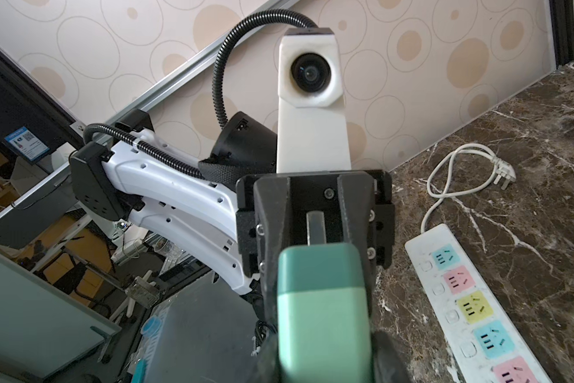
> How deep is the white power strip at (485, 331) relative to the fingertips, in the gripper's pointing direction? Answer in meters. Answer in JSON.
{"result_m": 0.182}
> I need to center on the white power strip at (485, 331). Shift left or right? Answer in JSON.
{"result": "right"}
